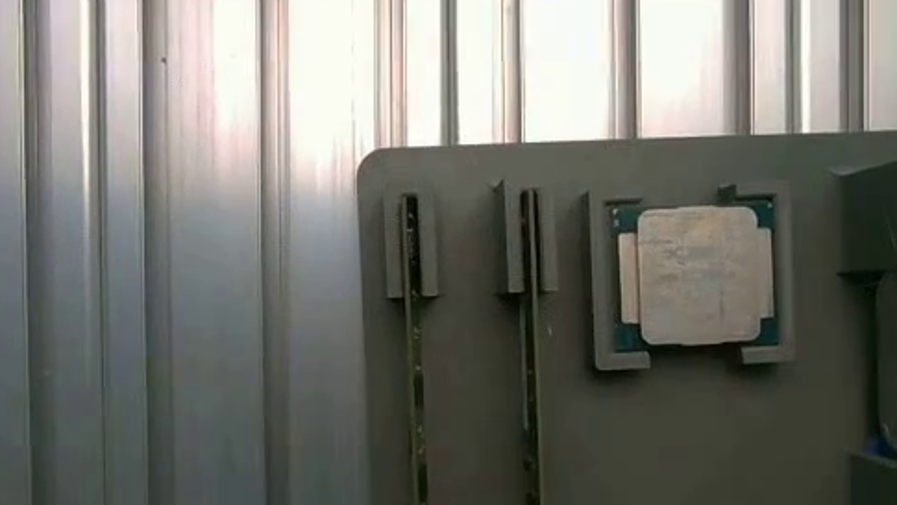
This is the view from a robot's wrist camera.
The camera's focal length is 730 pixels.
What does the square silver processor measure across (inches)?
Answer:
1.9 inches, roughly.
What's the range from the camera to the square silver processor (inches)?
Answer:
Around 9.0 inches.
